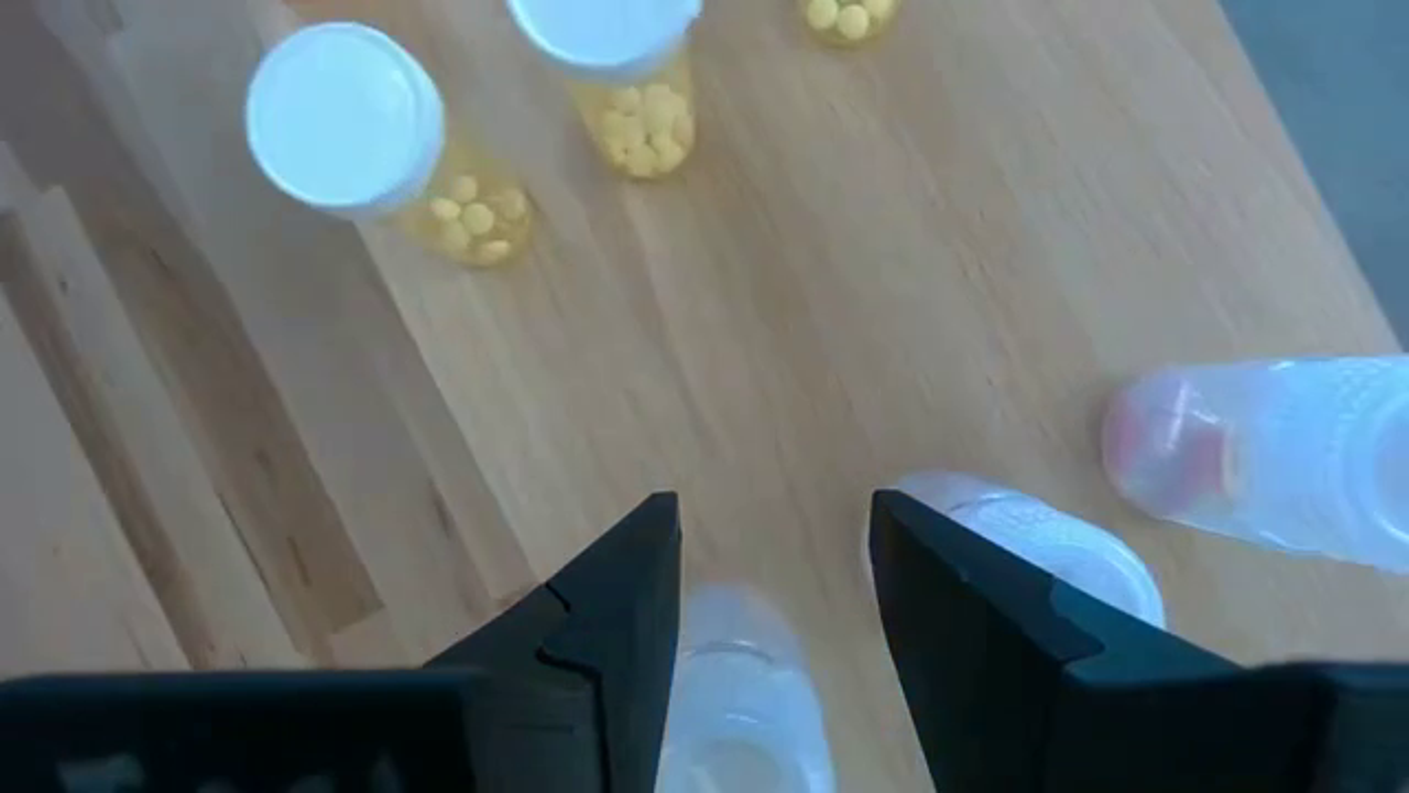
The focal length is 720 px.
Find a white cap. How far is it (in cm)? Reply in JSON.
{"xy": [344, 111], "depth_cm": 9.9}
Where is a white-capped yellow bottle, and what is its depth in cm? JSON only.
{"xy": [613, 42], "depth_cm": 9.8}
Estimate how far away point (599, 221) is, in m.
0.159
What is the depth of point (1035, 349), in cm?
15.7
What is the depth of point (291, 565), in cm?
30.5
